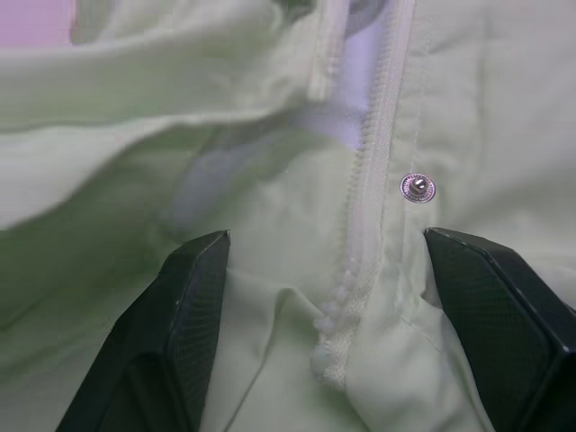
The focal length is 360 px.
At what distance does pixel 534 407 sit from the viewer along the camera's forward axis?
0.202 feet

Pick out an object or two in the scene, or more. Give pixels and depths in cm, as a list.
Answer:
- silver snap [418, 188]: 9.6 cm
- pale zipper tape [364, 234]: 9.1 cm

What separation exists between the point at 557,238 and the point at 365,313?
5.3 cm

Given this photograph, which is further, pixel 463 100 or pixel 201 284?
pixel 463 100

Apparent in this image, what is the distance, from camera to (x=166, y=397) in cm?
6.0

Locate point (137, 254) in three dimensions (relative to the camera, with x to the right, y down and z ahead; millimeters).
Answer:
(-40, 10, 93)

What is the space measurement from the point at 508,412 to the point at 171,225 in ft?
0.291

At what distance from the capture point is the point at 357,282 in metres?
0.084

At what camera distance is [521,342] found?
6.3 centimetres

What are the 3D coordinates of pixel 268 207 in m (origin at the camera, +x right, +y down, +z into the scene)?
(-0.006, -0.003, 0.104)

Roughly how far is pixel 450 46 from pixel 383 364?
0.320 ft

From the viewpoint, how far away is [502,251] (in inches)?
2.99

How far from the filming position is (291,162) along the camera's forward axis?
0.344 feet

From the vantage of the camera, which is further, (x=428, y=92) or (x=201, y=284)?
(x=428, y=92)

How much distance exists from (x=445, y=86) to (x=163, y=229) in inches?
3.69

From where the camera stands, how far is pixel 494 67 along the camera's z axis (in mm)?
109

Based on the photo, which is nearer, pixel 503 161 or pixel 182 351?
pixel 182 351

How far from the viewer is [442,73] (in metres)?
0.109
